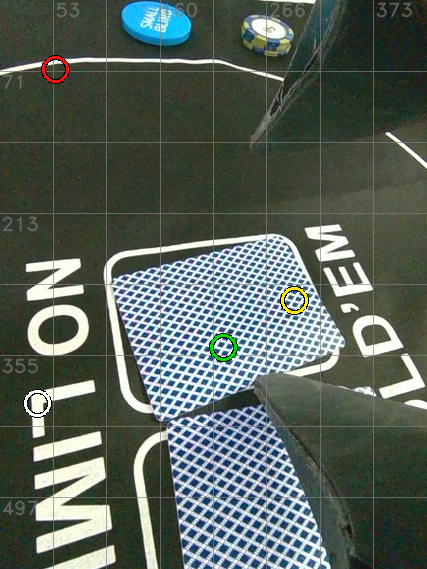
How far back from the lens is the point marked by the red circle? 227 mm
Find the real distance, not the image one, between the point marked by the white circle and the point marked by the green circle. 72 mm
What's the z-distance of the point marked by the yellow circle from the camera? 178 mm
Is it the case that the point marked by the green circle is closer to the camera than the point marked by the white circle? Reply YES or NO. NO
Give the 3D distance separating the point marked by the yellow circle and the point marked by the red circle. 200 mm
